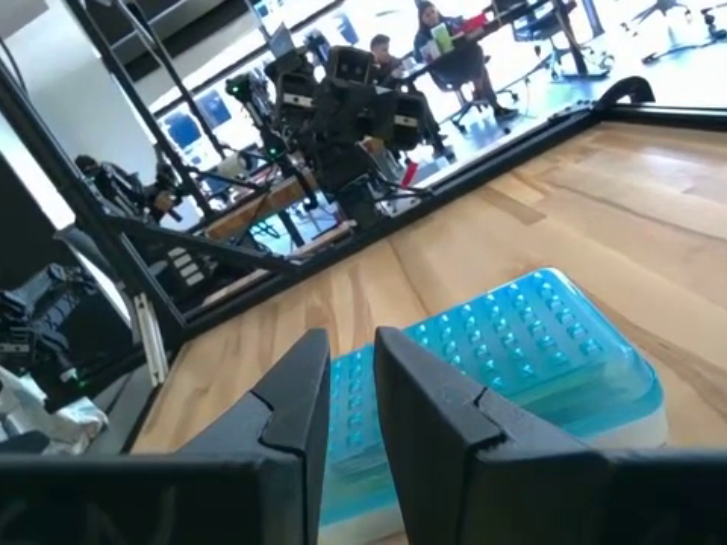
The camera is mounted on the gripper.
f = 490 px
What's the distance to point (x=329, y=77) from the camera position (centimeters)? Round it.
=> From the viewpoint of this photo, point (x=329, y=77) is 56 cm away.
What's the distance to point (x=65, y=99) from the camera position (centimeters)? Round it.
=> From the viewpoint of this photo, point (x=65, y=99) is 305 cm away.
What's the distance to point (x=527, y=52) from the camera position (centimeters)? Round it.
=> From the viewpoint of this photo, point (x=527, y=52) is 354 cm away.
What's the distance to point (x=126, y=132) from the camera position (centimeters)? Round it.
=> From the viewpoint of this photo, point (x=126, y=132) is 322 cm away.
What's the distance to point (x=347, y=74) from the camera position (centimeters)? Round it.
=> From the viewpoint of this photo, point (x=347, y=74) is 59 cm away.
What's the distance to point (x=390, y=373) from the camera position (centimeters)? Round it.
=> From the viewpoint of this photo, point (x=390, y=373) is 9 cm away.
